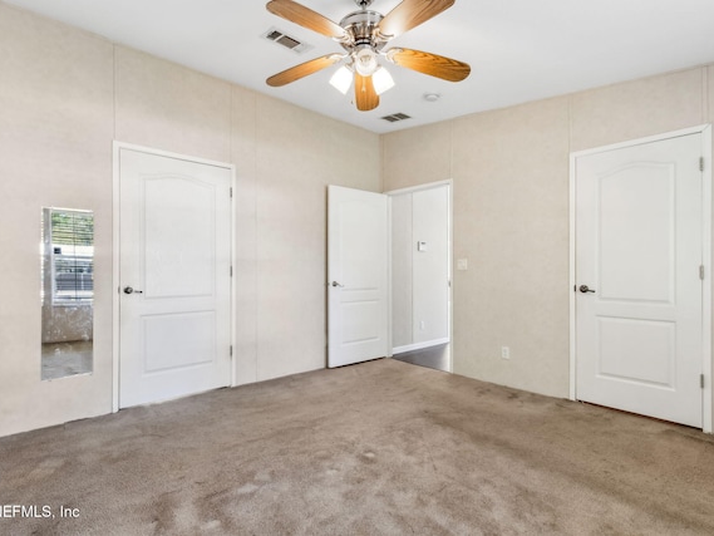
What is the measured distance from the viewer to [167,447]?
8.29ft

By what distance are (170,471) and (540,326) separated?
3.26m

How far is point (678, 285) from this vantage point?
10.4 ft

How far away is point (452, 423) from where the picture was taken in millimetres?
3036

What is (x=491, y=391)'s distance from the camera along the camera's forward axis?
3.89 m

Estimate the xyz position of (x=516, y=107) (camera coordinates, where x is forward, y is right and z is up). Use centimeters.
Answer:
(401, 155, 156)

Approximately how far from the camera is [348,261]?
4710 millimetres

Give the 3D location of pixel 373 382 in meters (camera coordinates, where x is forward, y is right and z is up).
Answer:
(4.10, 0.16, -1.15)

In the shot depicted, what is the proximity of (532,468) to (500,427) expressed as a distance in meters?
0.62

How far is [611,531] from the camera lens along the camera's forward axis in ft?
6.04

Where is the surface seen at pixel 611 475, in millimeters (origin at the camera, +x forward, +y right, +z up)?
(2337, 1431, -1166)

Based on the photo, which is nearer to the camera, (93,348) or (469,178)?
(93,348)

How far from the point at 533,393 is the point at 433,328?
243 cm

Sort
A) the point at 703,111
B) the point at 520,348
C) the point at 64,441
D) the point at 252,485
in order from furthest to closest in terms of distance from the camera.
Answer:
the point at 520,348 → the point at 703,111 → the point at 64,441 → the point at 252,485

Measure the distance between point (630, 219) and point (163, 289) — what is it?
3873mm

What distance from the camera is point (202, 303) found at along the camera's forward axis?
3.56 meters

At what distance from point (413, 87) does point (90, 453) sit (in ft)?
12.2

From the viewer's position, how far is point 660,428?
305cm

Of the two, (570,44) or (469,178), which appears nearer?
(570,44)

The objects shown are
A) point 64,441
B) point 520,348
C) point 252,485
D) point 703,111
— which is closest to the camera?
point 252,485

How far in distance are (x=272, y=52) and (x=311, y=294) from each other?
2.38m

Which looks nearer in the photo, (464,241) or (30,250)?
(30,250)

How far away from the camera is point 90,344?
2922 mm
